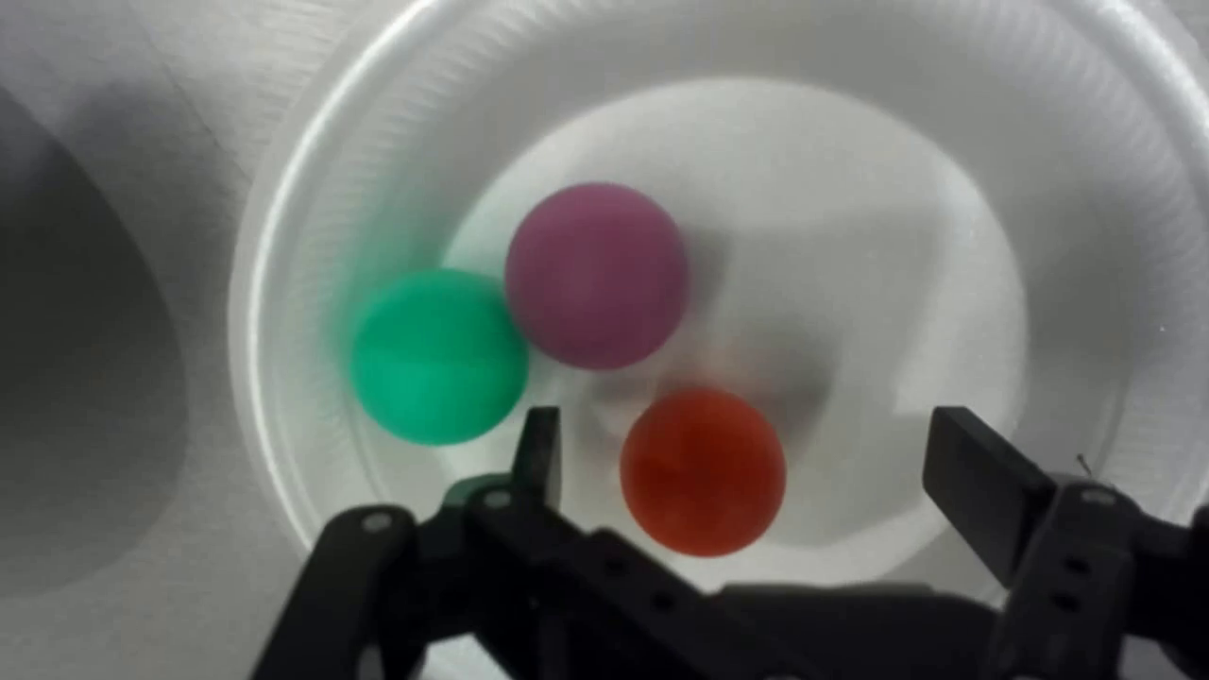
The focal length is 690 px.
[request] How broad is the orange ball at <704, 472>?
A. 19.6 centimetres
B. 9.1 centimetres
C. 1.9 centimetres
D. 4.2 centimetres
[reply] D
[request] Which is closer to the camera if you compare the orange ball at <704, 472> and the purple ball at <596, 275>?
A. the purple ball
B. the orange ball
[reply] A
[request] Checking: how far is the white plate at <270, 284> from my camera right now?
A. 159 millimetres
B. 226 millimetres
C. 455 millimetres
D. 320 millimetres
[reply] A
